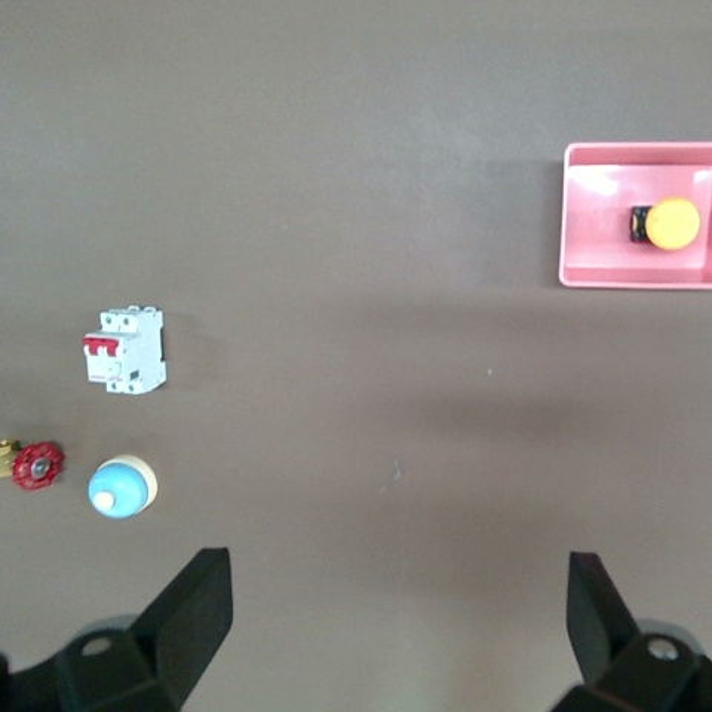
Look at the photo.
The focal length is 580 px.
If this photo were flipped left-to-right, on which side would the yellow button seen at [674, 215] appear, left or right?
left
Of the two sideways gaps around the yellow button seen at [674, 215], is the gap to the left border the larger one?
yes
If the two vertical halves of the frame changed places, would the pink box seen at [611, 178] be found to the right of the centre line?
no
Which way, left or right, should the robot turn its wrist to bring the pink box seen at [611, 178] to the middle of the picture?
right
